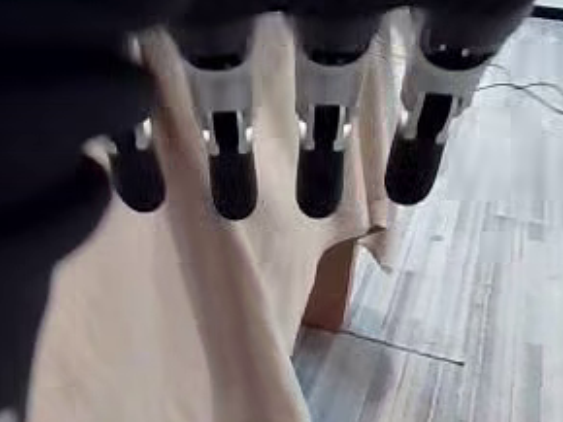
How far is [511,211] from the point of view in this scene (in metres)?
1.19

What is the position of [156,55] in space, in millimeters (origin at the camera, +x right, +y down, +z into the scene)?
(-47, -56, 247)

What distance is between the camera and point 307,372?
0.82m

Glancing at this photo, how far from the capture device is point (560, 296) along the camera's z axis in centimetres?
96.8

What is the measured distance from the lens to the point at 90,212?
0.07m

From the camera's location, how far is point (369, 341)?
0.88m

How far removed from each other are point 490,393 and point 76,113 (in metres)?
0.83

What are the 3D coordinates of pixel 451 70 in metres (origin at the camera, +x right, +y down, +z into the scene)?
(0.034, -0.027, 0.127)

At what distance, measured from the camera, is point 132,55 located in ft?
0.22

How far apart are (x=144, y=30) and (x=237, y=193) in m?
0.12

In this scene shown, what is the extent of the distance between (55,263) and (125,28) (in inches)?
0.99

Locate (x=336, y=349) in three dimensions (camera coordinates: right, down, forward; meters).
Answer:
(0.081, 0.202, 0.866)

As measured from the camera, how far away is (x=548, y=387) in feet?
2.60

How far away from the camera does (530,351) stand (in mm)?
859

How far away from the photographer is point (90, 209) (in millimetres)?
69

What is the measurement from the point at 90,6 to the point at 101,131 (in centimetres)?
1.4

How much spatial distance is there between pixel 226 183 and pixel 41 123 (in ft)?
0.39

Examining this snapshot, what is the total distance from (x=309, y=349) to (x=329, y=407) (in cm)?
11.6
